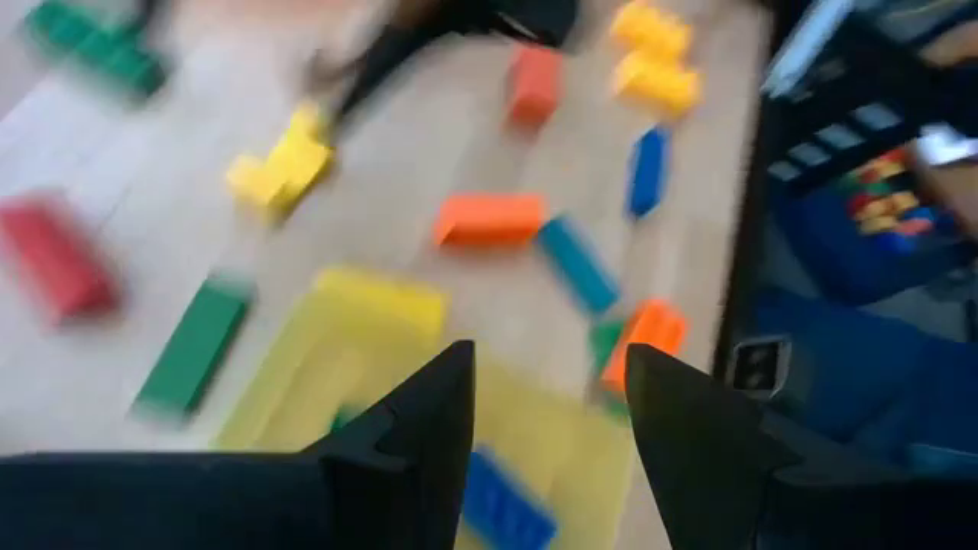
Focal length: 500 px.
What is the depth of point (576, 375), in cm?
33.3
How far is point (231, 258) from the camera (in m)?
0.286
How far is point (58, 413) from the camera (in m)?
0.239
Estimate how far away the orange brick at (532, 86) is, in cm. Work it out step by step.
Physical span ≈ 3.6 cm
Endpoints: (513, 86), (560, 88)
Span in the image = √((560 − 513)² + (88 − 86)²) = 47 px
Depth = focal length × physical span / span in the image = 500 × 3.6 / 47 = 38.3 cm
